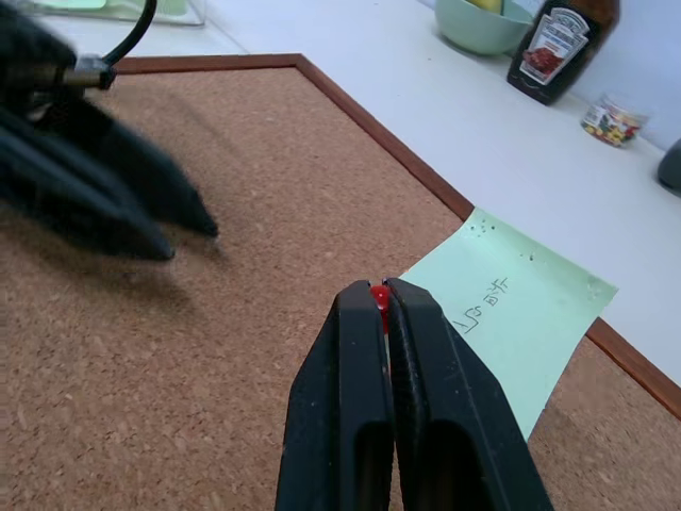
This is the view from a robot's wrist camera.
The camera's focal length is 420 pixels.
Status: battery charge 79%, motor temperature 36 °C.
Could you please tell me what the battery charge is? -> 79%
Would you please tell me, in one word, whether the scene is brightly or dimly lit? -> Brightly
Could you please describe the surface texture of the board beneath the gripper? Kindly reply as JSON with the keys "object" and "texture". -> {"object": "board", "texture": "speckled cork"}
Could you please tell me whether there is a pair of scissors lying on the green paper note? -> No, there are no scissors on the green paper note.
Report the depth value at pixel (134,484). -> It's roughly 0.122m from the lens.
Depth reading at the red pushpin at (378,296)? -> Looks like 0.090m.
